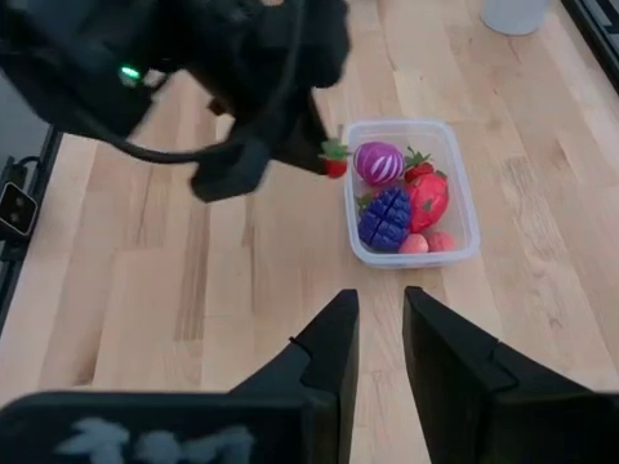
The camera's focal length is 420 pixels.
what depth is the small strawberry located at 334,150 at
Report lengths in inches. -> 14.1 in
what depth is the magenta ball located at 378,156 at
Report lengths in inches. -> 17.0 in
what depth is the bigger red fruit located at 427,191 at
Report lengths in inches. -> 16.1 in
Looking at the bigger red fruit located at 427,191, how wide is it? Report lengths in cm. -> 3.8 cm
